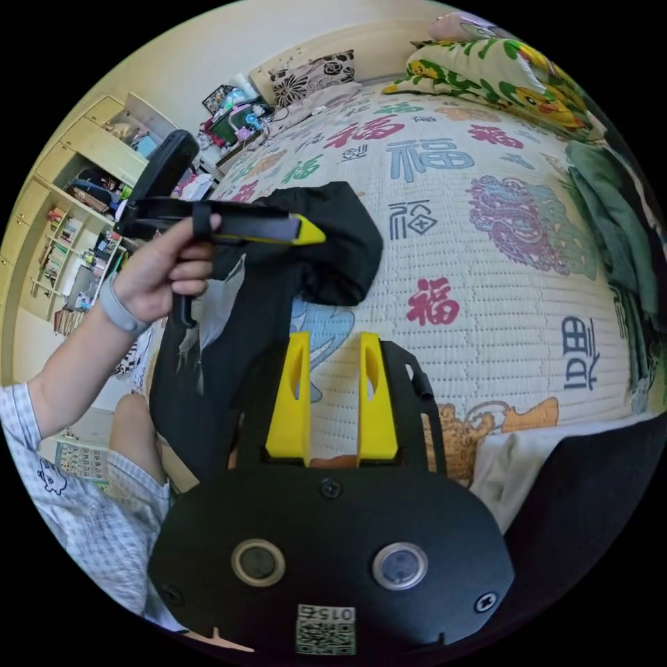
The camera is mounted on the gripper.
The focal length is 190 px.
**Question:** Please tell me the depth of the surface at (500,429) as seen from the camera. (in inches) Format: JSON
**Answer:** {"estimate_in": 5}

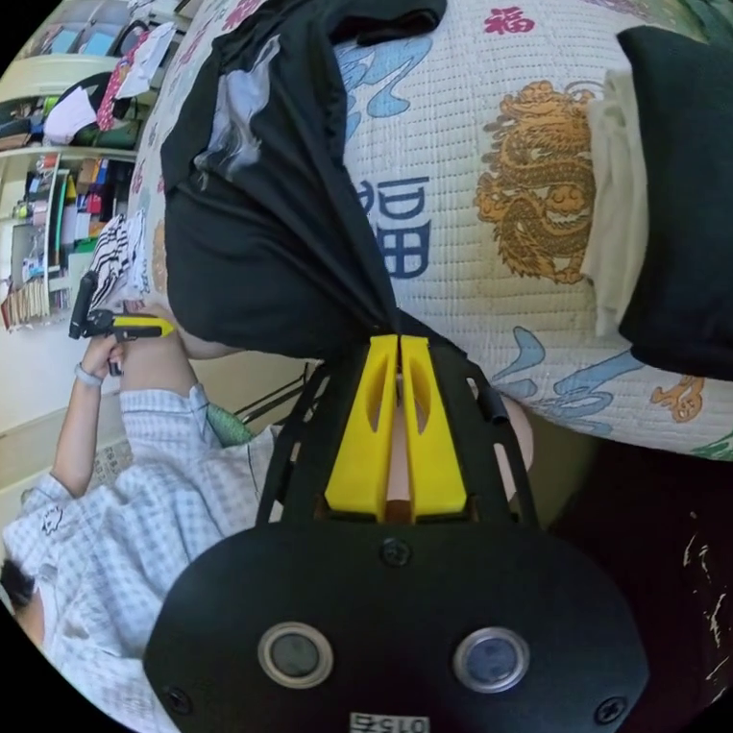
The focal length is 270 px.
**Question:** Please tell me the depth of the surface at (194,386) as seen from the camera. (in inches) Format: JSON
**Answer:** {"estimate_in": 20}

